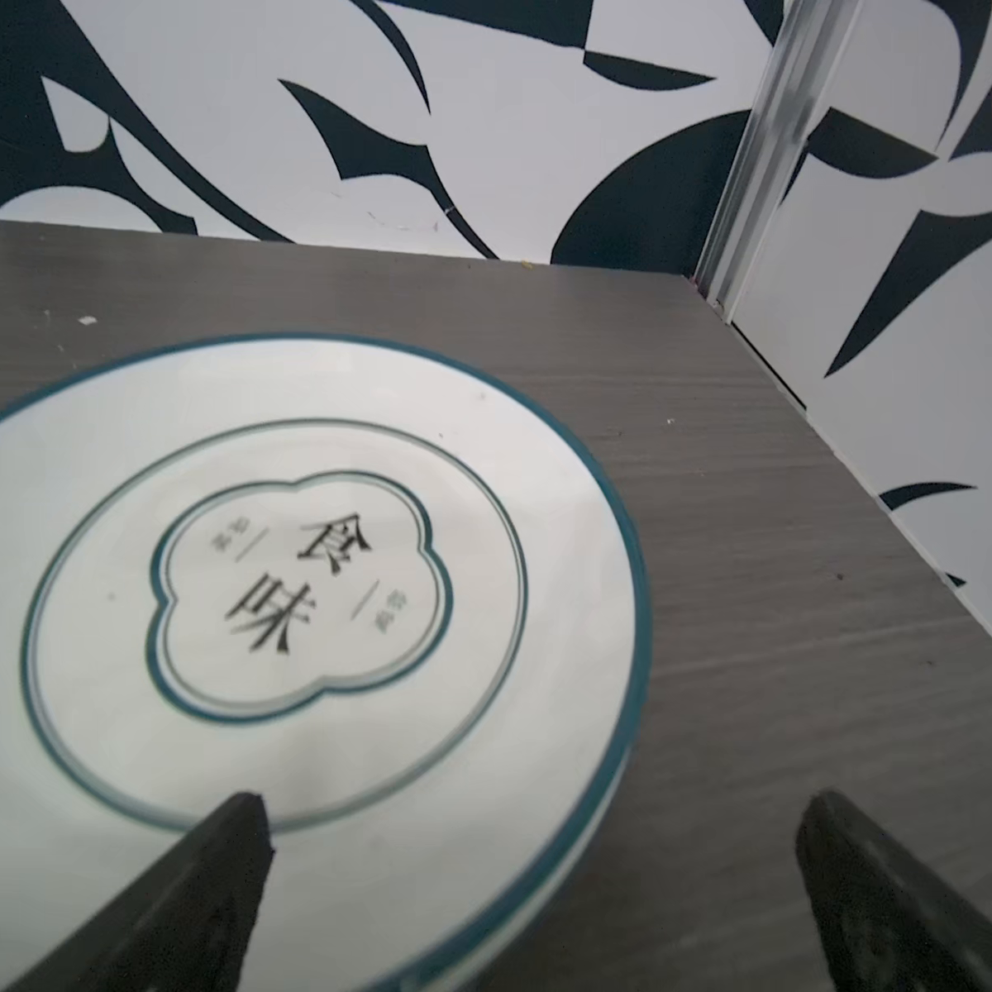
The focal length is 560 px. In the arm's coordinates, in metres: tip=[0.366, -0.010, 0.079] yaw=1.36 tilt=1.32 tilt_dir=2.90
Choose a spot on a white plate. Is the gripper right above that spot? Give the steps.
White plate: at (274, 566)
Spot straight below the gripper: (535, 857)
Gap right in the picture: about -0.078 m
Gap up in the picture: about 0.075 m
Picture right, in the arm's axes = (cos(yaw), sin(yaw)) = (cos(1.36), sin(1.36)) = (0.209, 0.978)
Picture up, in the arm's axes = (-sin(yaw), cos(yaw)) = (-0.978, 0.209)
Move = gap right * picture right + gap up * picture up = -0.078 * (0.209, 0.978) + 0.075 * (-0.978, 0.209) = (-0.090, -0.061) m
Target = tip + move = (0.366, -0.010) + (-0.090, -0.061) = (0.276, -0.071) m
Length of the move = sqrt((-0.090)^2 + (-0.061)^2) = 0.109 m
Lined up (within 0.02 m)? 0.109 >= 0.02, so no
